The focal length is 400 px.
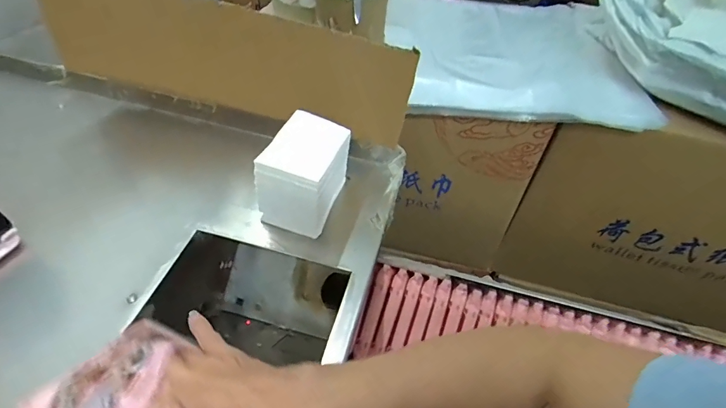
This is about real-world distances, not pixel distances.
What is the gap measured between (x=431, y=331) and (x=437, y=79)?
336mm

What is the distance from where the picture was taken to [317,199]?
0.397 metres

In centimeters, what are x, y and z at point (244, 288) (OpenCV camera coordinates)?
(-16.4, 11.7, 55.3)

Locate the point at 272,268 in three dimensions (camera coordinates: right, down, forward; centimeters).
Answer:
(-12.3, 8.8, 54.4)

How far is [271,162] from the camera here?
388mm

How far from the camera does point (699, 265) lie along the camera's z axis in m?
0.641

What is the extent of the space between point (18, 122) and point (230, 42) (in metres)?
0.307

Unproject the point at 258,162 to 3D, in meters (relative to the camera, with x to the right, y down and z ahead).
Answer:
(-0.102, -0.040, 0.389)

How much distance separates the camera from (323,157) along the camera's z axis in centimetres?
41.1

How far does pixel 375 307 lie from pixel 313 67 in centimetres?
28.5

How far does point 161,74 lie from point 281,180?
270 millimetres

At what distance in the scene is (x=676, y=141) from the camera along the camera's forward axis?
1.717 feet

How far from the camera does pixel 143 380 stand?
0.281 m

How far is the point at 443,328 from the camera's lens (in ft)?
1.444

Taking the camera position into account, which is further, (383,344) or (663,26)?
(663,26)

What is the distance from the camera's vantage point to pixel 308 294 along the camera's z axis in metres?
0.539

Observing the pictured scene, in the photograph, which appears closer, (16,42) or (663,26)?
(663,26)

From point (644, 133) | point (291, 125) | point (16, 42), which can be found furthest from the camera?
point (16, 42)

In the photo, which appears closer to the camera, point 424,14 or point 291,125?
point 291,125

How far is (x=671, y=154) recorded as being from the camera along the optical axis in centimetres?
55.5

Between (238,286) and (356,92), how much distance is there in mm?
306

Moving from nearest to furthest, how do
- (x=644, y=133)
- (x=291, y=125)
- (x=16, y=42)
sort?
(x=291, y=125), (x=644, y=133), (x=16, y=42)

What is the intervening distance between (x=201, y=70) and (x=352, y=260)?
311 millimetres
